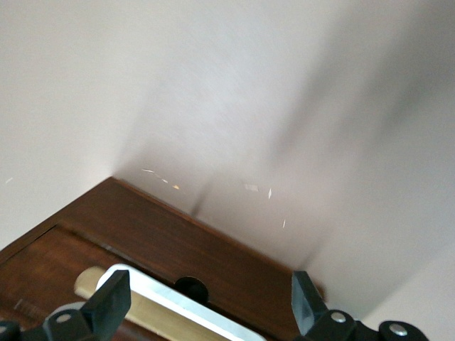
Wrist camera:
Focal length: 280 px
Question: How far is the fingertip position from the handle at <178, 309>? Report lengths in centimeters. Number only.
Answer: 9.4

